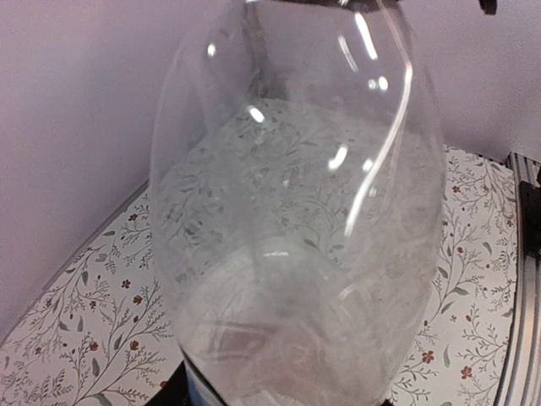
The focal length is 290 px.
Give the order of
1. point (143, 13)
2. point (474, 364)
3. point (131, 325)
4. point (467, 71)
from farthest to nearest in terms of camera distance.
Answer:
point (467, 71) → point (143, 13) → point (131, 325) → point (474, 364)

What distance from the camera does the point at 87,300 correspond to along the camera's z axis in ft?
1.309

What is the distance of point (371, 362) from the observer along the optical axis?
0.972 feet

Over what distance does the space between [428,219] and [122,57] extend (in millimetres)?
611

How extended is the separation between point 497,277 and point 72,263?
0.743 meters

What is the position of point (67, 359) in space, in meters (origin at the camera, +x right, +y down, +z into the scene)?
(-0.313, 0.251, 0.326)

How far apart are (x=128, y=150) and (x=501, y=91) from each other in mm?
820

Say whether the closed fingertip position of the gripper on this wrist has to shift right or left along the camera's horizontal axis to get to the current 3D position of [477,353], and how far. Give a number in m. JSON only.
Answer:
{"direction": "right", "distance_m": 0.282}

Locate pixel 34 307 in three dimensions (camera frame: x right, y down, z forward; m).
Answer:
(-0.436, 0.202, 0.390)

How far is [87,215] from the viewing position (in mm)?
492

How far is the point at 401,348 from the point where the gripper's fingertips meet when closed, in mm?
304

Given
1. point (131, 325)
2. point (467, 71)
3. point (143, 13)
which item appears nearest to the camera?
point (131, 325)

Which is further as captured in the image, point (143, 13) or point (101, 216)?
point (101, 216)

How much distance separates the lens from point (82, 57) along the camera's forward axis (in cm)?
37.8

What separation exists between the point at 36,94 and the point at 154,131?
272 mm

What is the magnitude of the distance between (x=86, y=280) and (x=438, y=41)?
0.838 meters

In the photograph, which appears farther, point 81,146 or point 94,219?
point 94,219

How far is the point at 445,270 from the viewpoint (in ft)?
1.223

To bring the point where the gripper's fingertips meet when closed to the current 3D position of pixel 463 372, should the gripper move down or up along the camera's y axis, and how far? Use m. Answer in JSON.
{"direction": "down", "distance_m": 0.173}

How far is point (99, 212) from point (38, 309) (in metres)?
0.232

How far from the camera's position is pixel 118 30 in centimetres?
41.3

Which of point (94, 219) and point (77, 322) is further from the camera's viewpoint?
point (94, 219)

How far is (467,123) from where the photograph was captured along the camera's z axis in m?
0.562

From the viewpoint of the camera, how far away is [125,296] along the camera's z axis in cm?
40.3

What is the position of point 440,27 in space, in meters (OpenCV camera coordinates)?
(0.362, -0.359, 0.455)

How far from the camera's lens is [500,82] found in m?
0.455

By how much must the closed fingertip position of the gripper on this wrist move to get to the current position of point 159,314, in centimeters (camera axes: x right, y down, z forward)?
(-15.9, 11.6, 28.6)
